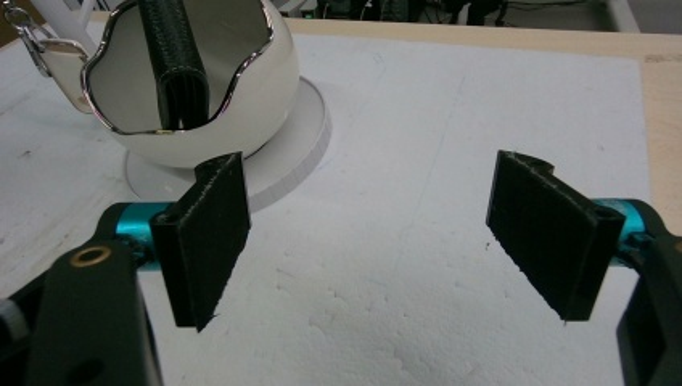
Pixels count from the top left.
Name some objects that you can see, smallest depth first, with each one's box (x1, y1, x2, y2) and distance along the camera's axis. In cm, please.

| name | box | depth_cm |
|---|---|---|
| black textured handle | [138, 0, 209, 130] | 16.1 |
| white round disc | [125, 77, 331, 212] | 25.7 |

